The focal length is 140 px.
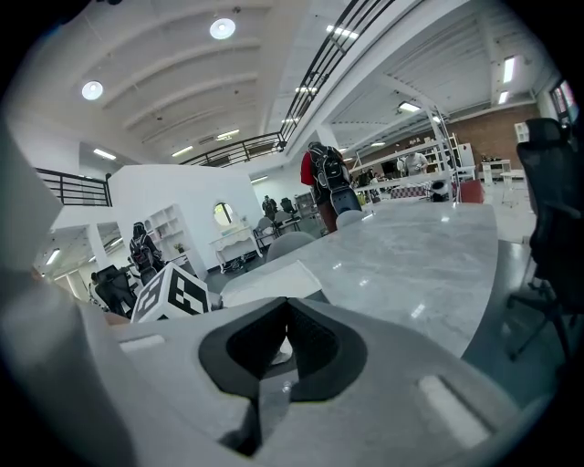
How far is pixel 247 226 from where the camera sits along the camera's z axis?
303.4 centimetres

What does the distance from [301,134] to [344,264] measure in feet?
13.103

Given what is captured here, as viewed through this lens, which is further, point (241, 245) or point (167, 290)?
point (241, 245)

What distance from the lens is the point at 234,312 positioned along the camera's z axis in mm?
72

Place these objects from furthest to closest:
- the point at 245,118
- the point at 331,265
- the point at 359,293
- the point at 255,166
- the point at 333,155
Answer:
the point at 245,118, the point at 255,166, the point at 333,155, the point at 331,265, the point at 359,293

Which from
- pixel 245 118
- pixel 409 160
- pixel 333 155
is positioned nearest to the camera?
pixel 333 155

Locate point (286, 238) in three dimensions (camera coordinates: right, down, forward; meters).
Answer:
(-0.024, 0.046, 0.802)

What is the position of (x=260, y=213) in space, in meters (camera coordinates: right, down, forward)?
(-0.754, -0.426, 3.447)

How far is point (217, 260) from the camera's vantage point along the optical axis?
3152mm

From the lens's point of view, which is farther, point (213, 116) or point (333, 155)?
point (213, 116)

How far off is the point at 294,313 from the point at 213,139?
27.177 ft

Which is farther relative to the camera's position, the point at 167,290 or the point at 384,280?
the point at 384,280

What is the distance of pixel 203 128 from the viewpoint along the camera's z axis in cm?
501.1

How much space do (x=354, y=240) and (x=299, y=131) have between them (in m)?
3.832

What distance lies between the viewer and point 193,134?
200.12 inches

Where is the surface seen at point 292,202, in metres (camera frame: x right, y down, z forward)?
(0.094, -1.140, 5.596)

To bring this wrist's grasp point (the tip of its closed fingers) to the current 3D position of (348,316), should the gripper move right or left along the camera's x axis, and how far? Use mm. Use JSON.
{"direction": "right", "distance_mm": 41}

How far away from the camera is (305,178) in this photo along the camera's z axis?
157.4 centimetres

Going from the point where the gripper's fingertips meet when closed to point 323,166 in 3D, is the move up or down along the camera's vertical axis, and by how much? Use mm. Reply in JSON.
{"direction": "up", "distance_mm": 706}

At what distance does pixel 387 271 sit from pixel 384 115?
5006 millimetres

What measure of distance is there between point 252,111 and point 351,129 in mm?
4796

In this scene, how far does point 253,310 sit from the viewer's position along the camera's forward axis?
0.080 meters

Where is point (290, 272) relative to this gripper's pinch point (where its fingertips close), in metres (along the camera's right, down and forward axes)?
(0.008, 0.055, 0.242)

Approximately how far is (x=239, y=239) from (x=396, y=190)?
12.315 ft

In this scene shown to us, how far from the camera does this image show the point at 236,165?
4212 mm

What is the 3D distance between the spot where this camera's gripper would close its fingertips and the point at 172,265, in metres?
0.123

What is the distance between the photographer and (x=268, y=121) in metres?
5.456
